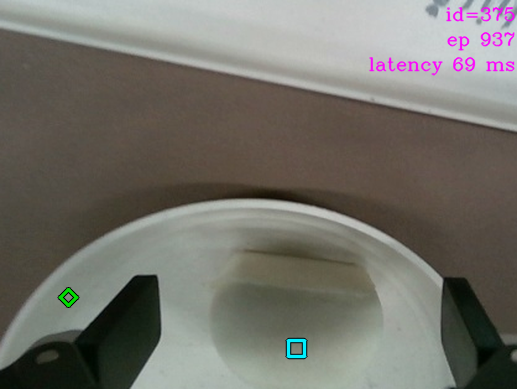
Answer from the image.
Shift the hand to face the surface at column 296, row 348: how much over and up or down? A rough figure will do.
left by 2 millimetres and down by 22 millimetres
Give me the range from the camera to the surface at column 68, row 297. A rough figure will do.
178 millimetres
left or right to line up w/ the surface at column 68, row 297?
left
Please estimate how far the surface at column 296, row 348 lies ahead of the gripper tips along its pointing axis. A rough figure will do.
11 millimetres
